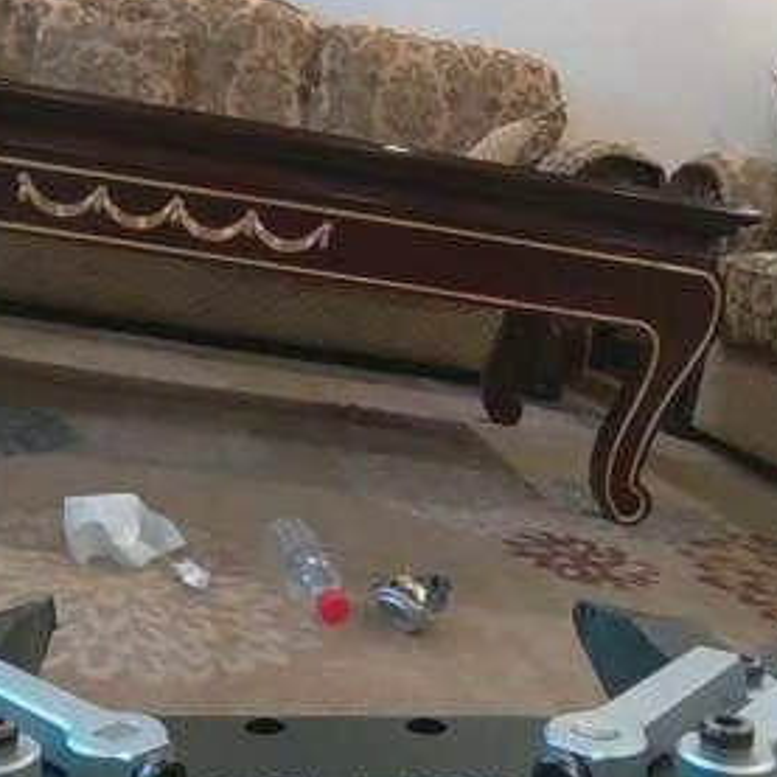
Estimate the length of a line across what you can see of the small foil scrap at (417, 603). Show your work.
Real size ≈ 7.6 cm
Edges: (374, 603), (447, 603)
Size in the image = 447 − 374 = 73 px
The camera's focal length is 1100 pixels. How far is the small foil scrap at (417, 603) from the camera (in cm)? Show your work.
Depth = focal length × real size ÷ size in the image = 1100 × 7.6 ÷ 73 = 114.5 cm
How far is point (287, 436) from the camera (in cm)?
193.9
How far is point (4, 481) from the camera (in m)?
1.420
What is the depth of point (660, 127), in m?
3.706
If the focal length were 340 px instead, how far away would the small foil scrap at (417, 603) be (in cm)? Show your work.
Depth = focal length × real size ÷ size in the image = 340 × 7.6 ÷ 73 = 35.4 cm
